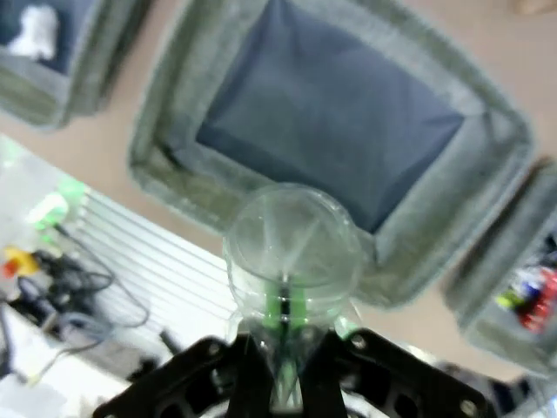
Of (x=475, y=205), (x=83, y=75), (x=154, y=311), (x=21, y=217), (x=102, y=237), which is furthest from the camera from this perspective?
(x=154, y=311)

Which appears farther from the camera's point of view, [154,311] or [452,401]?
[154,311]

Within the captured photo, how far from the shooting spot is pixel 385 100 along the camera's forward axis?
0.261 m

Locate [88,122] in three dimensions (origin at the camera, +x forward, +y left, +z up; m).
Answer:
(0.296, 0.206, 0.103)

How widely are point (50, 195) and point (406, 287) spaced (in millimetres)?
574

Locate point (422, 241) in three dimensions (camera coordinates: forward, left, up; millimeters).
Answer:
(286, -141, -24)

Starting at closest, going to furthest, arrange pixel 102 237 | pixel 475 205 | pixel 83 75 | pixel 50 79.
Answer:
pixel 83 75
pixel 475 205
pixel 50 79
pixel 102 237

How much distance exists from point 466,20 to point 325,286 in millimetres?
279

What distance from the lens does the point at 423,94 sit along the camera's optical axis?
0.252 metres

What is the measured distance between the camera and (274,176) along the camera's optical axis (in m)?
0.306

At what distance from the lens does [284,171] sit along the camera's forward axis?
30.3 centimetres

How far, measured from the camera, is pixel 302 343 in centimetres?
10.1

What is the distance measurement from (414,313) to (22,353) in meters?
1.019

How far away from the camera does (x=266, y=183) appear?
1.011ft

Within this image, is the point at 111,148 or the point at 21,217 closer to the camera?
the point at 111,148

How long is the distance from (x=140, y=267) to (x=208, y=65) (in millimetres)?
446

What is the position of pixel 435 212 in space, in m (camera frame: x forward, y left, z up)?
(0.282, -0.154, 0.004)

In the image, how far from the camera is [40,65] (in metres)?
0.257

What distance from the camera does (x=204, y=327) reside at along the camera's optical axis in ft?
2.124

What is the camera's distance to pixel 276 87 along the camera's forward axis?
0.263m

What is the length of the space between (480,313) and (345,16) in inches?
12.26

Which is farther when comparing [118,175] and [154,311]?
[154,311]

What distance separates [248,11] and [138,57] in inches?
4.58
